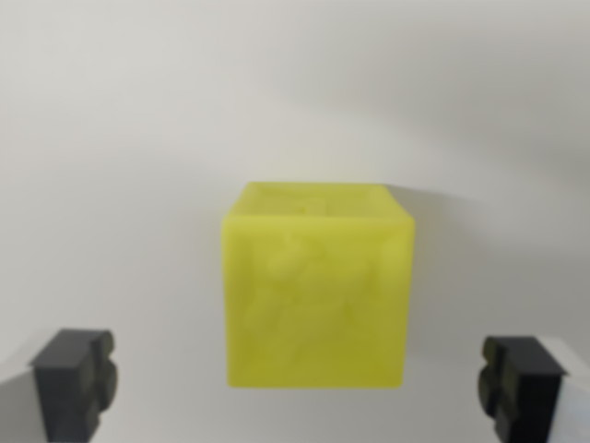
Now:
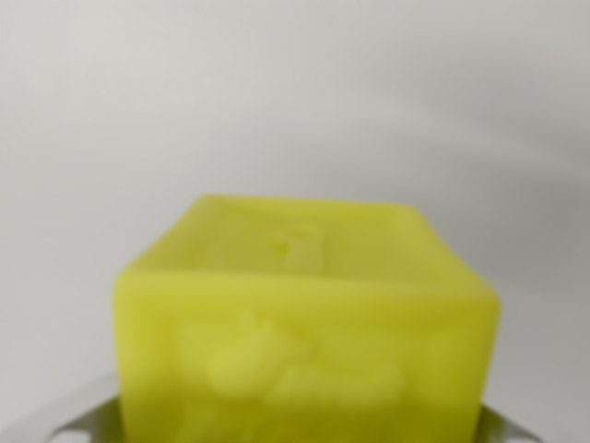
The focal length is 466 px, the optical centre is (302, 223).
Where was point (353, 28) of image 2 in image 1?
out of view
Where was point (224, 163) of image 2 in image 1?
[171, 256]
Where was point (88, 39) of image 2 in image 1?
out of view
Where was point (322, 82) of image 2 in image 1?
[351, 100]
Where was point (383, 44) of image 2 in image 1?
[473, 21]
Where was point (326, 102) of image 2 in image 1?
[360, 139]
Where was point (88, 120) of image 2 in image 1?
out of view
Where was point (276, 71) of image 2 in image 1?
[260, 82]
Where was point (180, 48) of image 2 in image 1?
[69, 44]
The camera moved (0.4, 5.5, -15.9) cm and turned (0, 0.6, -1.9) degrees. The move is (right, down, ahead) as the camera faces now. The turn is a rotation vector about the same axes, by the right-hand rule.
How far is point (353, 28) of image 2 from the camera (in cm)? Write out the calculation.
In image 1: out of view, so can't triangulate
Depth ≈ 31.8 cm
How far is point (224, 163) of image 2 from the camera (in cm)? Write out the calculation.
In image 1: (171, 256)
Lens distortion: small
Corrected for the turn = (171, 256) rotated by (0, -0.6, 1.9) degrees = (165, 252)
Disparity in y = 252 - 163 = 89 px
Pixels from centre = 252 - 223 = 29 px
Depth = (focal length · move down - pixels from centre · move ahead) / disparity = (466 · 5.5 - 29 · (-15.9)) / 89 = (2563 - (-461.1)) / 89 = 3024.1 / 89 = 34.0 cm
